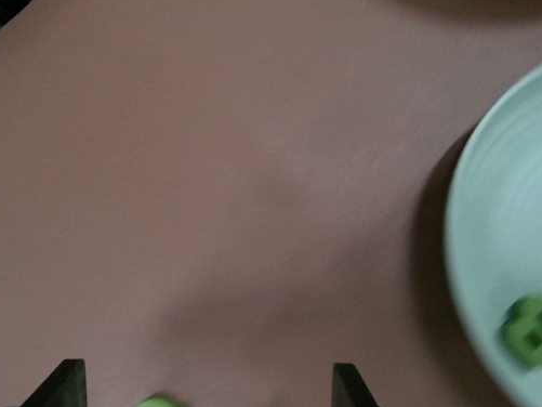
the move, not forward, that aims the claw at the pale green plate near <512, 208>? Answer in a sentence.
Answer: The sideways and vertical offset from the gripper's axis to the pale green plate near <512, 208> is 15.4 centimeters right and 6.6 centimeters up.
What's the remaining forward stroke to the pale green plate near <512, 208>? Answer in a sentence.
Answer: The approach-axis offset between the TCP and the pale green plate near <512, 208> is 5.8 centimeters.
